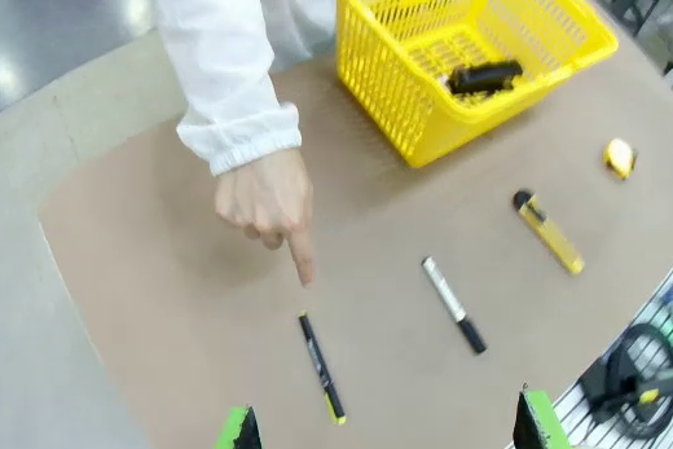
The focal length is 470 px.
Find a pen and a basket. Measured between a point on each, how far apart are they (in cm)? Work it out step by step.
Pen: pixel (430, 268), depth ~ 57.6 cm
Basket: pixel (422, 14), depth ~ 63.4 cm
Gap across the image ~ 38.2 cm
Depth gap = 63.4 - 57.6 = 5.8 cm
Total distance = sqrt(gap across the image**2 + depth gap**2) = sqrt(38.2**2 + 5.8**2) = 38.6 cm
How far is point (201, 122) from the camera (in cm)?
41.9
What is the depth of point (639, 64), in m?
0.83
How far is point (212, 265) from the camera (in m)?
0.53
